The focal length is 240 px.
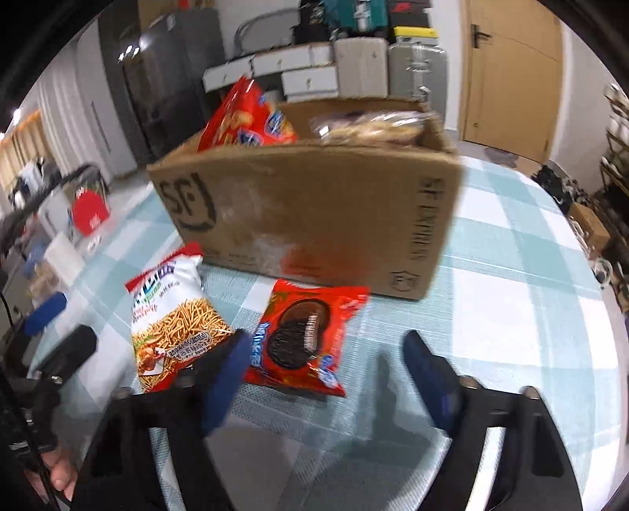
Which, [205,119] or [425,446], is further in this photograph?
[205,119]

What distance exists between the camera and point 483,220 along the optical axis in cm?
23.3

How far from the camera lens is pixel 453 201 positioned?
0.104 m

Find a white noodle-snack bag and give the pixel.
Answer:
(173, 318)

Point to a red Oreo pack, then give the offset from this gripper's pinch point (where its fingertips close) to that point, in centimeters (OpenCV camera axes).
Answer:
(306, 337), offset (-1.1, -0.1, 0.2)

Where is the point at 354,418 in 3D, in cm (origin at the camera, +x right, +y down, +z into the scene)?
(1.8, 8.8, 12.7)

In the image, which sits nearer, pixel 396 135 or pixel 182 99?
pixel 396 135

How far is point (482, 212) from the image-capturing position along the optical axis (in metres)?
0.243

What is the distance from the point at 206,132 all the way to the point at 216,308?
149mm

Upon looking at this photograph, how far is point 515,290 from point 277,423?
0.223m

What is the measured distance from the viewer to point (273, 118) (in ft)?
0.536

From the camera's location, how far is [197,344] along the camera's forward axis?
5.33 inches

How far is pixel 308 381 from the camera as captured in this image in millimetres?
118

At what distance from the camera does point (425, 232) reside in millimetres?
124

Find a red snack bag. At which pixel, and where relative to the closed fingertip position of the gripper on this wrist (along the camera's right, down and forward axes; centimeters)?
(246,118), offset (-6.1, -15.3, 1.8)

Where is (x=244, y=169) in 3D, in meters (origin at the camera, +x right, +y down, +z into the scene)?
(-0.046, -0.059, 0.123)

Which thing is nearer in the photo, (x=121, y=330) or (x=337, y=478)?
(x=337, y=478)

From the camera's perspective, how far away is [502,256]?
19.8cm

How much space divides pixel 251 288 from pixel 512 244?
0.900 ft

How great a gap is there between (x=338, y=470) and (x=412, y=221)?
0.489 feet

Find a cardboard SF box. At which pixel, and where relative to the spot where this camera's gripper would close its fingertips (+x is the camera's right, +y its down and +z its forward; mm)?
(315, 216), offset (-7, -70, 9)
